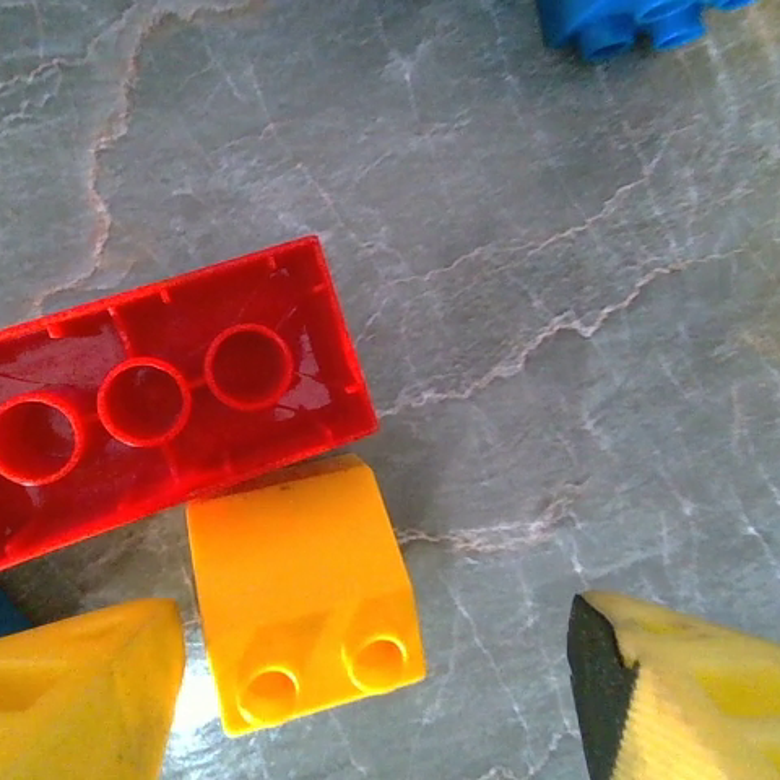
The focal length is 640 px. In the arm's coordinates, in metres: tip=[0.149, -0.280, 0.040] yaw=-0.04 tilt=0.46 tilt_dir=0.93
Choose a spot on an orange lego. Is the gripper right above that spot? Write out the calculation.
Orange lego: pixel (303, 584)
Spot straight below the gripper: (370, 628)
Gap right in the image: about -0.009 m
Gap up in the image: about 0.006 m
Image right, in the arm's axes = (cos(yaw), sin(yaw)) = (cos(-0.04), sin(-0.04)) = (0.999, -0.040)
Image up, in the arm's axes = (-sin(yaw), cos(yaw)) = (0.040, 0.999)
Move = gap right * image right + gap up * image up = -0.009 * (0.999, -0.040) + 0.006 * (0.040, 0.999) = (-0.009, 0.006) m
Goal = tip + move = (0.149, -0.280) + (-0.009, 0.006) = (0.140, -0.274) m
Length of the move = sqrt((-0.009)^2 + 0.006^2) = 0.011 m
Lined up (within 0.02 m)? 0.011 < 0.02, so yes
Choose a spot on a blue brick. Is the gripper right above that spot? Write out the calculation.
Blue brick: pixel (603, 28)
Spot straight below the gripper: (370, 628)
Gap right in the image: about 0.050 m
Gap up in the image: about 0.098 m
Image right, in the arm's axes = (cos(yaw), sin(yaw)) = (cos(-0.04), sin(-0.04)) = (0.999, -0.040)
Image up, in the arm's axes = (-sin(yaw), cos(yaw)) = (0.040, 0.999)
Move = gap right * image right + gap up * image up = 0.050 * (0.999, -0.040) + 0.098 * (0.040, 0.999) = (0.054, 0.096) m
Goal = tip + move = (0.149, -0.280) + (0.054, 0.096) = (0.203, -0.184) m
Length of the move = sqrt(0.054^2 + 0.096^2) = 0.110 m
Lined up (within 0.02 m)? 0.110 >= 0.02, so no
